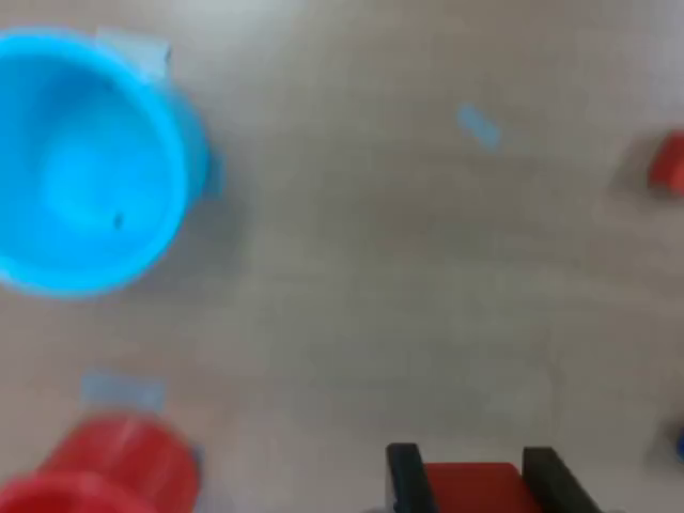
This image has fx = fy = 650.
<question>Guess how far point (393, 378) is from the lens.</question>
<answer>34.3 cm.</answer>
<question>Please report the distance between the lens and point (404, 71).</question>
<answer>29.7 cm.</answer>
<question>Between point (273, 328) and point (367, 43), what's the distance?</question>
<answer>14.7 cm.</answer>
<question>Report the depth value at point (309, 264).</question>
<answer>32.6 cm.</answer>
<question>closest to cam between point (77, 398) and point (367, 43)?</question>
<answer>Point (367, 43).</answer>
